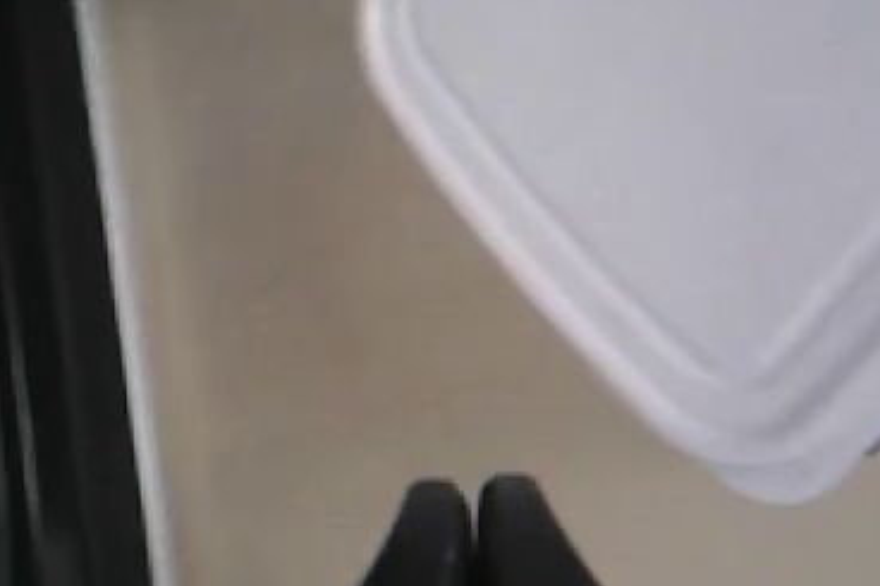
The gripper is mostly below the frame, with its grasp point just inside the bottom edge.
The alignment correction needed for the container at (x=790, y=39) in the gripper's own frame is 4.6 centimetres right and 4.2 centimetres up.
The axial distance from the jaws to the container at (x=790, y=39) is 6.3 centimetres.
